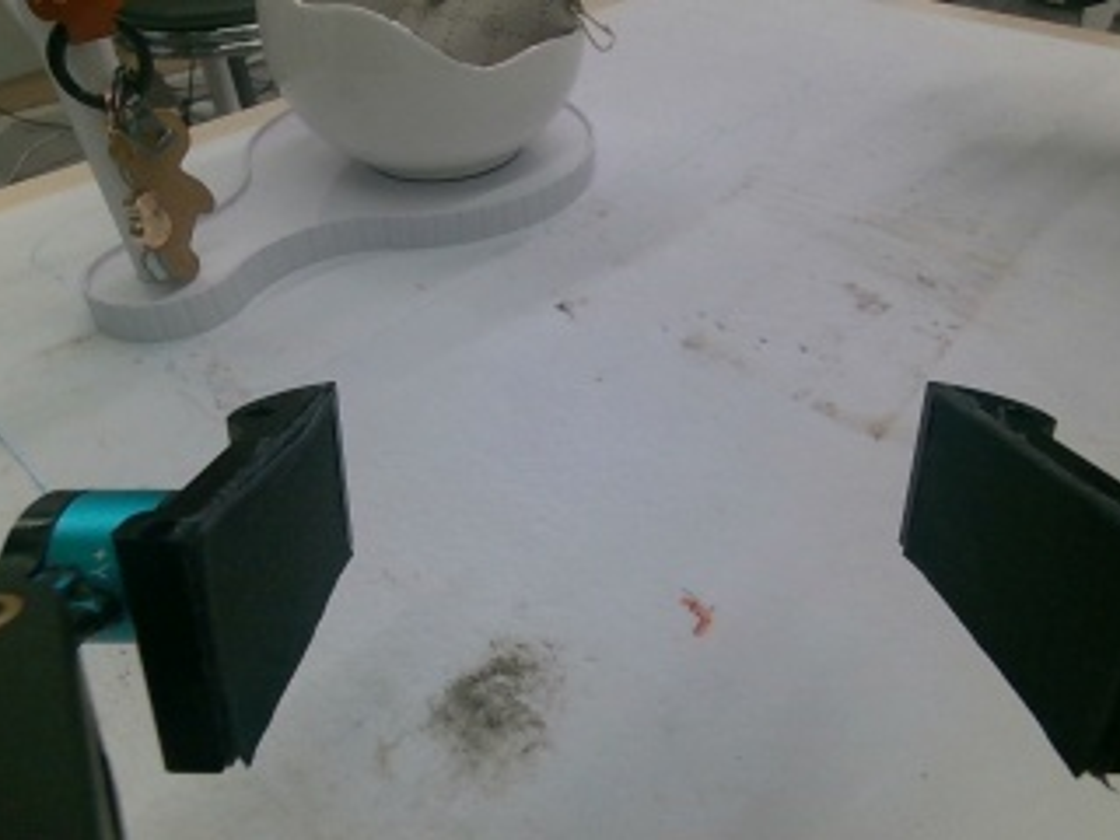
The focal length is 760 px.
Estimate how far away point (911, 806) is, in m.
0.157
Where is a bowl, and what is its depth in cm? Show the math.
Pixel: (428, 113)
Edges: (273, 79), (558, 110)
Apparent size = √((558 − 273)² + (110 − 79)²) = 287 px
Actual size ≈ 11.8 cm
Distance = focal length × actual size ÷ apparent size = 760 × 11.8 ÷ 287 = 31.2 cm
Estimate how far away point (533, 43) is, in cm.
35.4
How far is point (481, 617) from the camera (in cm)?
19.0
